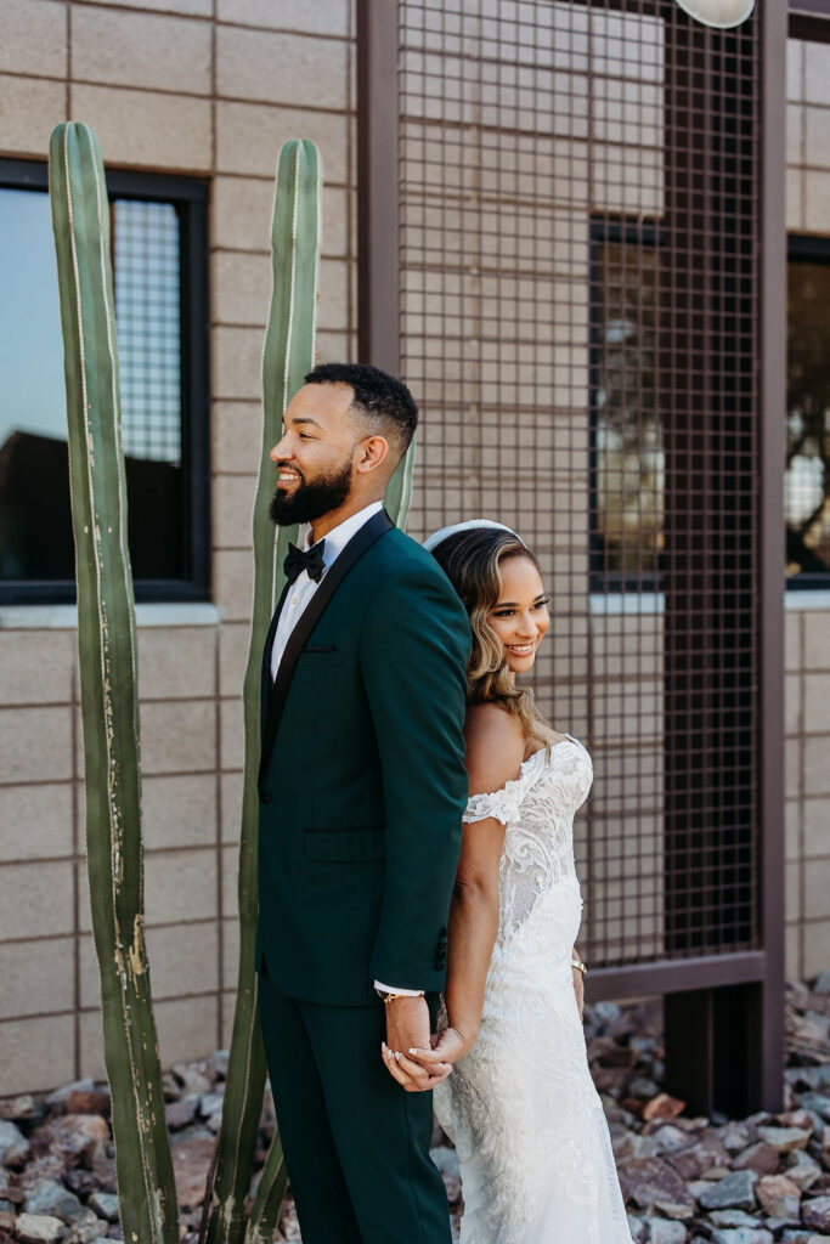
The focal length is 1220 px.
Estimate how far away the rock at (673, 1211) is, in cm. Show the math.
Edge pixels: (652, 1207), (694, 1211)
Real size ~ 10.3 cm
Size in pixels = sqrt((694 - 652)**2 + (1211 - 1207)**2) = 42 px
Depth = focal length * real size / size in pixels = 1220 * 10.3 / 42 = 299.2 cm
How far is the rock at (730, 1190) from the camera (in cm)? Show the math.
Edge pixels: (694, 1192), (755, 1191)
Real size ~ 15.3 cm
Size in pixels = sqrt((755 - 694)**2 + (1192 - 1191)**2) = 61 px
Depth = focal length * real size / size in pixels = 1220 * 15.3 / 61 = 306.0 cm
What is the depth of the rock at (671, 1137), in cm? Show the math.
Edge pixels: (655, 1144), (685, 1129)
Real size ~ 9.5 cm
Size in pixels = sqrt((685 - 655)**2 + (1144 - 1129)**2) = 34 px
Depth = focal length * real size / size in pixels = 1220 * 9.5 / 34 = 340.9 cm
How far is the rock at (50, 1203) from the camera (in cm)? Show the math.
Edge pixels: (24, 1192), (84, 1207)
Real size ~ 15.4 cm
Size in pixels = sqrt((84 - 24)**2 + (1207 - 1192)**2) = 62 px
Depth = focal length * real size / size in pixels = 1220 * 15.4 / 62 = 303.0 cm
